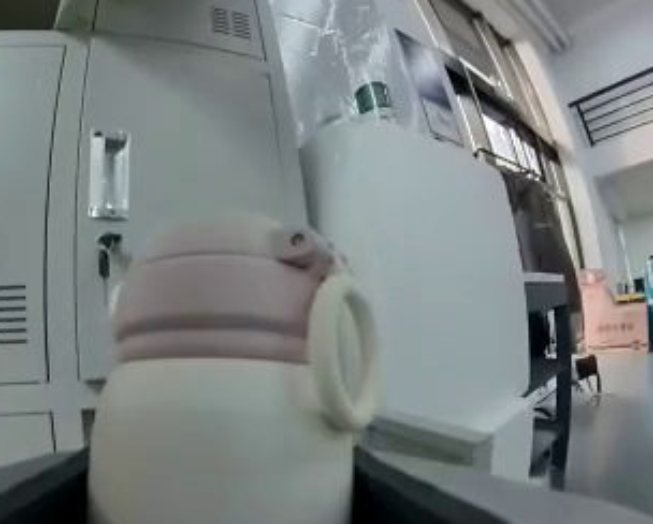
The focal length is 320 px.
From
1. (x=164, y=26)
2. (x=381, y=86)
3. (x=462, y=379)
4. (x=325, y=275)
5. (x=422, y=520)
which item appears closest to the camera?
(x=422, y=520)

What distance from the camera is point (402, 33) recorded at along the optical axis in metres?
1.721

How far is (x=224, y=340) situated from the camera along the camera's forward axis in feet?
0.197

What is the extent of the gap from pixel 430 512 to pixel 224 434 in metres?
0.040

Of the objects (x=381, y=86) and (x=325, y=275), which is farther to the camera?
(x=381, y=86)

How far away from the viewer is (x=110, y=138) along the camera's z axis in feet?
0.972

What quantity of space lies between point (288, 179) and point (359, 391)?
0.403 metres

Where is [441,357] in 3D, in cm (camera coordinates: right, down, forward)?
(17.5, 13.7, 48.6)

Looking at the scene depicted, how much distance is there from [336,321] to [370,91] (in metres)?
0.617

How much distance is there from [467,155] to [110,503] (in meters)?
0.740

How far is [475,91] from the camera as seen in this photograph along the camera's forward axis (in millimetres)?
2884

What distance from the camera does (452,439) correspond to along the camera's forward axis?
0.677ft

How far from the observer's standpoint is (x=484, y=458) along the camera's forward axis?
19.4cm

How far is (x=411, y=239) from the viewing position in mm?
483

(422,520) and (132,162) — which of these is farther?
(132,162)

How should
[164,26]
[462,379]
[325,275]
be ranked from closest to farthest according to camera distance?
1. [325,275]
2. [164,26]
3. [462,379]

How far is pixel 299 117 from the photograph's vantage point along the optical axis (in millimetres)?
513

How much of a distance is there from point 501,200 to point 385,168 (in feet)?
1.267

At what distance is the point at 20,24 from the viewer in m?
0.265

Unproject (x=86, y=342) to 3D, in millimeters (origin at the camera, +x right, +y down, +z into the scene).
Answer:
(-225, 76, 247)

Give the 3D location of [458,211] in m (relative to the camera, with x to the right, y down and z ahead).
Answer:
(0.230, -0.088, 0.585)

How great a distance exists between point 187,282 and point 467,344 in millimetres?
555

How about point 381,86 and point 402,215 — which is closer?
point 402,215
